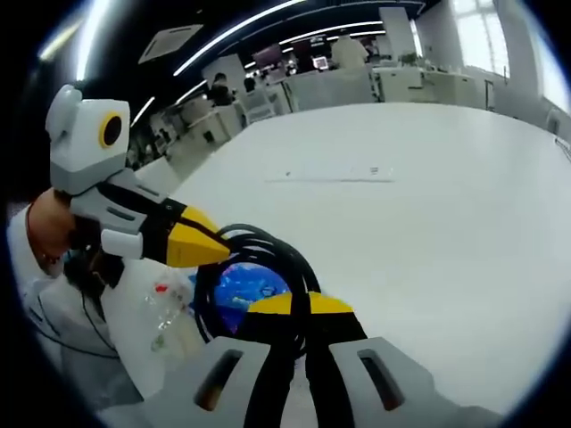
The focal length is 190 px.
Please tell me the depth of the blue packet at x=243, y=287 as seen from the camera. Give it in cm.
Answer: approximately 23.0 centimetres
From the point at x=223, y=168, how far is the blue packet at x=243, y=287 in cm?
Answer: approximately 50.8 centimetres
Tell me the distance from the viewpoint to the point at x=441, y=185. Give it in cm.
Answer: approximately 27.1 centimetres
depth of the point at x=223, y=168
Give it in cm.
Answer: approximately 63.1 centimetres
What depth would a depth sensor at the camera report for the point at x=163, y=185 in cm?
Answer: approximately 168.0 centimetres
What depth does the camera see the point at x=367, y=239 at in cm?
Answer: approximately 25.4 centimetres
